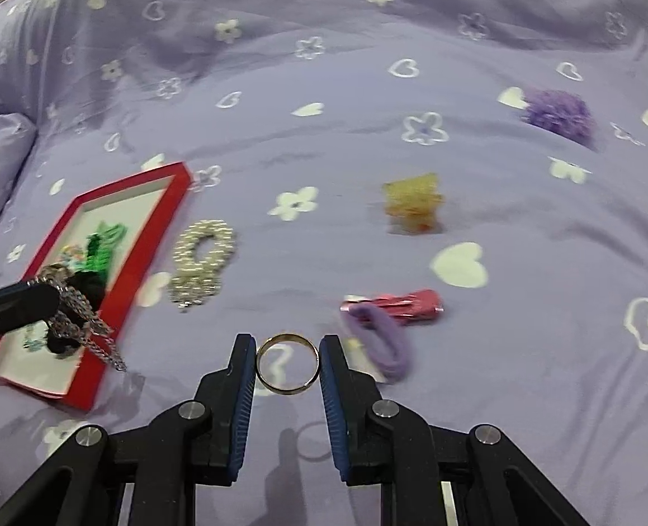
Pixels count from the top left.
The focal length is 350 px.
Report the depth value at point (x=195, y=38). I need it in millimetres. ~442 millimetres
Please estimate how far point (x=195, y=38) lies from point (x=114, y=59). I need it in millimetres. ~173 millimetres
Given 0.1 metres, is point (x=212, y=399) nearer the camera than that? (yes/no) yes
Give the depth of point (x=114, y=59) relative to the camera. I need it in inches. ~18.0 inches
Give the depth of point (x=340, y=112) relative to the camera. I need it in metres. ~0.354 metres
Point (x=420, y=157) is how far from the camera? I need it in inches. ~11.3 inches
